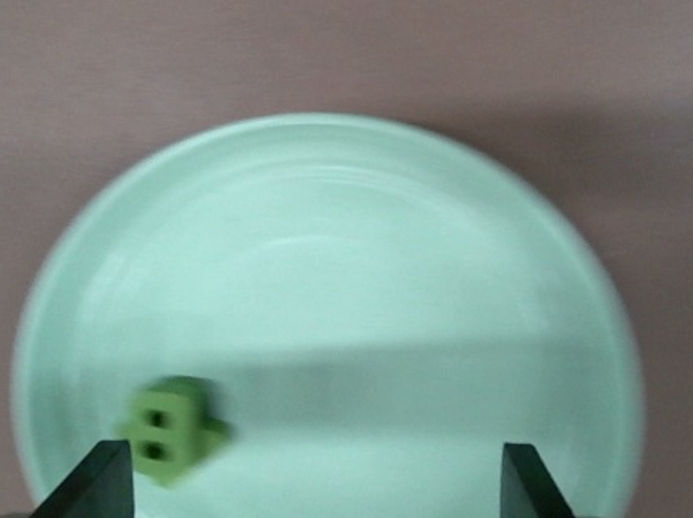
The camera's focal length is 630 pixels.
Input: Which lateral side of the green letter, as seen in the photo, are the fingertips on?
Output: right
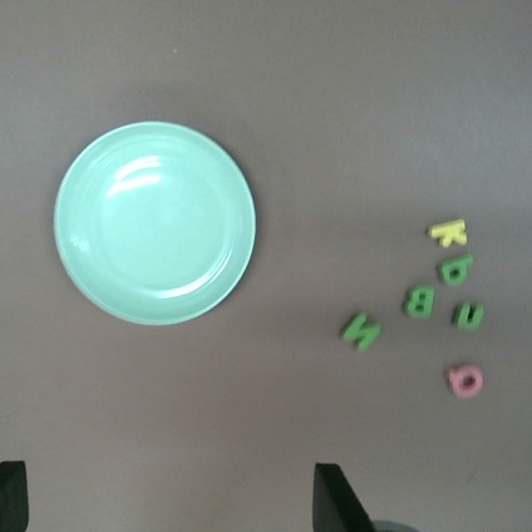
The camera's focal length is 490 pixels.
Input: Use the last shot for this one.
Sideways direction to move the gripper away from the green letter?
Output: left
